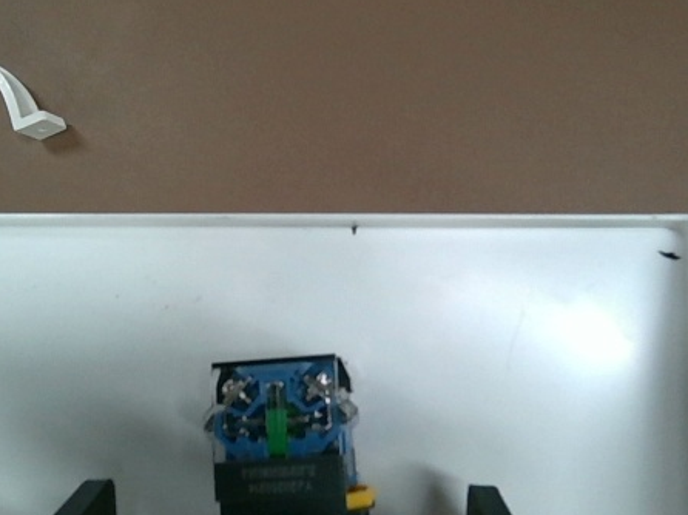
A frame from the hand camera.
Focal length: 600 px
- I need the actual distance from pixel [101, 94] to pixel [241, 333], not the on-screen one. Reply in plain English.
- The distance of pixel [101, 94] from pixel [241, 333] is about 31.9 cm.
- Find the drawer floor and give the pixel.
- [548, 356]
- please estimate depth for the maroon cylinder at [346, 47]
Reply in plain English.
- I can't spot any maroon cylinder.
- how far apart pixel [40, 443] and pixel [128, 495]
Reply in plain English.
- Taking depth into account, pixel [40, 443] and pixel [128, 495] are 3.6 cm apart.
